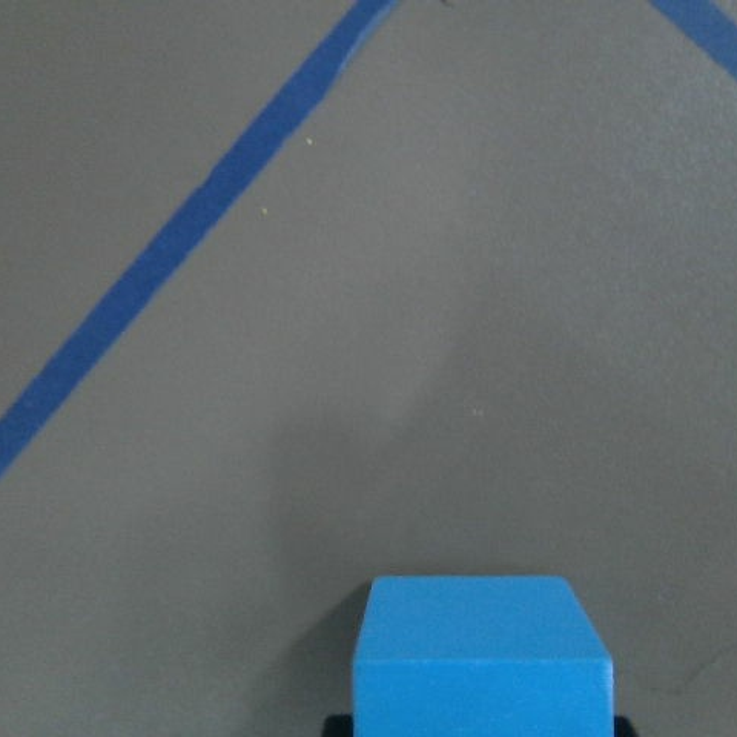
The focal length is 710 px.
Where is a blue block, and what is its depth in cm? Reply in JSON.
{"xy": [467, 656], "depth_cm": 12.8}
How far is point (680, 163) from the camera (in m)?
0.184
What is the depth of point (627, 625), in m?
0.188
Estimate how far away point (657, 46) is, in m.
0.183
